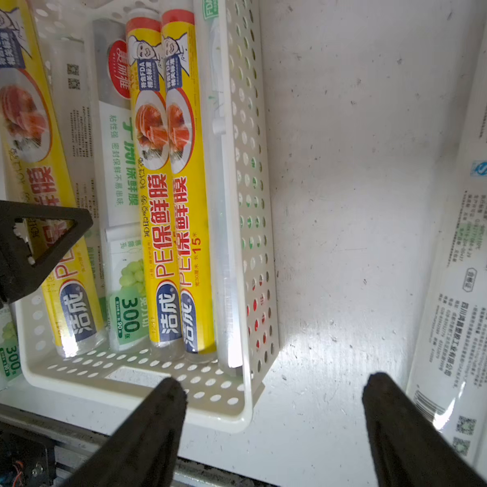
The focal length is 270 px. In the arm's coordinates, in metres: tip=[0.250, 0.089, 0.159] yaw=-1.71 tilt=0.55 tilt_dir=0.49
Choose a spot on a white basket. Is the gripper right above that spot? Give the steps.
White basket: at (110, 378)
Spot straight below the gripper: (326, 298)
Gap right in the picture ≈ -0.188 m
Gap up in the picture ≈ -0.072 m
Picture right, in the arm's axes = (cos(yaw), sin(yaw)) = (cos(-1.71), sin(-1.71)) = (-0.139, -0.990)
Picture up, in the arm's axes = (-sin(yaw), cos(yaw)) = (0.990, -0.139)
Move = gap right × picture right + gap up × picture up = -0.188 × (-0.139, -0.990) + (-0.072) × (0.990, -0.139) = (-0.045, 0.196) m
Target = tip + move = (0.250, 0.089) + (-0.045, 0.196) = (0.205, 0.285) m
Distance to move = √((-0.045)² + 0.196²) = 0.201 m
Lined up (within 0.02 m)? 0.201 ≥ 0.02, so no
